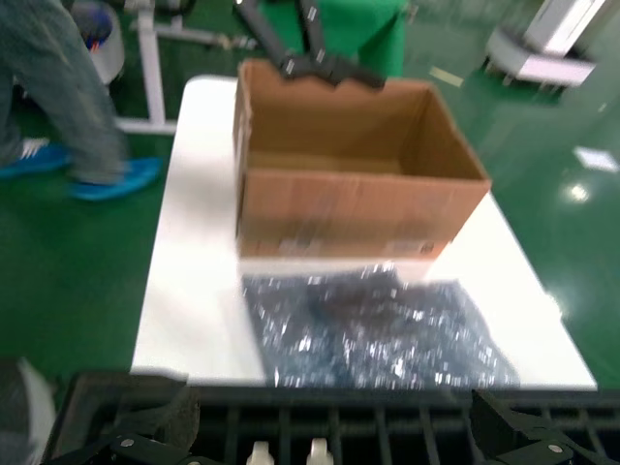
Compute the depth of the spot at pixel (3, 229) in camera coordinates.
Around 126.4 centimetres.
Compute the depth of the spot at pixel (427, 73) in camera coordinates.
Around 274.4 centimetres.
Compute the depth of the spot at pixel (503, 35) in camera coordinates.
Around 273.1 centimetres.
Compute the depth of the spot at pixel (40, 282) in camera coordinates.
Around 117.3 centimetres.
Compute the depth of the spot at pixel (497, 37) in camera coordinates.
Around 276.6 centimetres.
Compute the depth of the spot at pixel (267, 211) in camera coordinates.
Around 45.8 centimetres.
